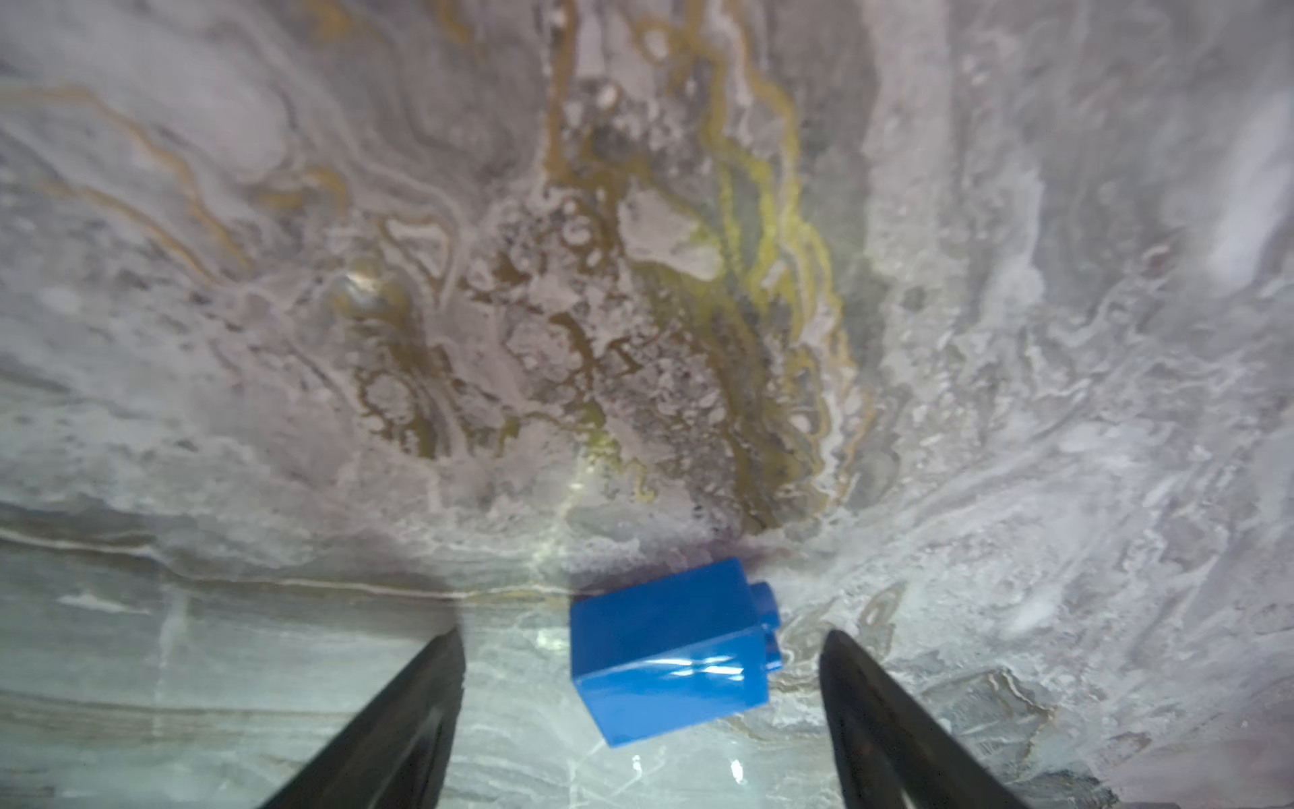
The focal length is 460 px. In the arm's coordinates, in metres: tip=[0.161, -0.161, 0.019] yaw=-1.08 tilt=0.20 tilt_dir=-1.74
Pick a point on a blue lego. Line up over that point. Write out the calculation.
Blue lego: pixel (676, 652)
Where the gripper would land: (638, 659)
Gap right in the picture ≈ 0.007 m
Gap up in the picture ≈ 0.007 m
Picture right, in the arm's axes = (cos(yaw), sin(yaw)) = (cos(-1.08), sin(-1.08)) = (0.471, -0.882)
Picture up, in the arm's axes = (-sin(yaw), cos(yaw)) = (0.882, 0.471)
Move = gap right · picture right + gap up · picture up = 0.007 · (0.471, -0.882) + 0.007 · (0.882, 0.471) = (0.009, -0.003) m
Target = tip + move = (0.161, -0.161) + (0.009, -0.003) = (0.170, -0.164) m
Distance to move = √(0.009² + (-0.003)²) = 0.009 m
Lined up already (within 0.02 m)? 0.009 < 0.02, so yes
